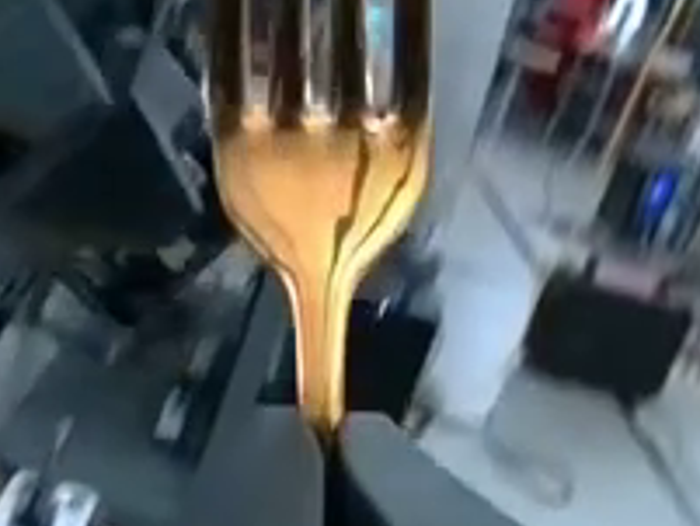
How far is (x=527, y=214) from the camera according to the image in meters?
5.004

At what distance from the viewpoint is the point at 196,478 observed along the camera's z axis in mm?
2014

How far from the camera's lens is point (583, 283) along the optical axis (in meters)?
3.937

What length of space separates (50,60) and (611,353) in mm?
3934

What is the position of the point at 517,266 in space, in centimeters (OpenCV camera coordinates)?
(63.2, 1.6, 456.9)

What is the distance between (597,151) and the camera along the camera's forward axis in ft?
16.140

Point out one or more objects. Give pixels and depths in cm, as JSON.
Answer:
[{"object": "fork", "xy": [322, 193], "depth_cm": 11.6}]

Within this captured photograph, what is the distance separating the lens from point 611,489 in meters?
3.302

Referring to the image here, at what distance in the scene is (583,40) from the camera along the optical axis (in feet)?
15.871

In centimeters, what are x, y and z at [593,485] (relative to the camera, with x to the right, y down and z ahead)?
(66.8, 62.6, 328.9)

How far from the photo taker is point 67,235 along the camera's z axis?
0.797ft

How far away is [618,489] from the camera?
3.322 meters

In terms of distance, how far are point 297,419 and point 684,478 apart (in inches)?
145.10
